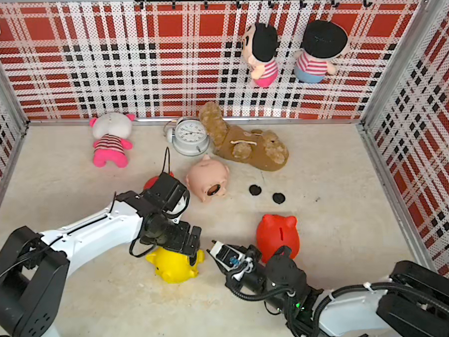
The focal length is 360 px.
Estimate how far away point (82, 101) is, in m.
1.240
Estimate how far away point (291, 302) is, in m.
0.646
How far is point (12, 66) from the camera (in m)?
1.102
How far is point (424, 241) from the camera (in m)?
1.006
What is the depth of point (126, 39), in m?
1.047
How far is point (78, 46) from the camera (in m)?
1.060
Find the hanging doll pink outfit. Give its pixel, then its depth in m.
(261, 45), 0.984 m
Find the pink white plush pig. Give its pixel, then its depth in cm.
(111, 131), 113.1 cm
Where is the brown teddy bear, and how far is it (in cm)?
(258, 149), 104.4 cm
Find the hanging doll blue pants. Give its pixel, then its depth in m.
(322, 41), 0.942 m
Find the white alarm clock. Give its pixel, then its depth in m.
(188, 136), 1.144 m
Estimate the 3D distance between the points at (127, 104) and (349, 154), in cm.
75.1
